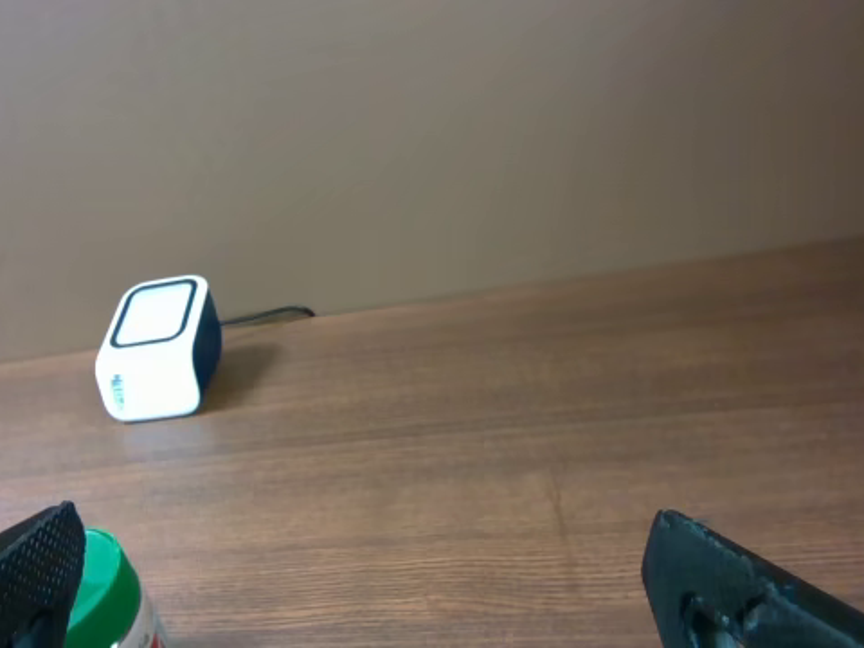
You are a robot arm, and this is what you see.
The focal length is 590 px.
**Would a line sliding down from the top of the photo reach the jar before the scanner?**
no

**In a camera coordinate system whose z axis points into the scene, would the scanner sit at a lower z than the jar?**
no

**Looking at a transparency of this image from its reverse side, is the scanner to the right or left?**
right

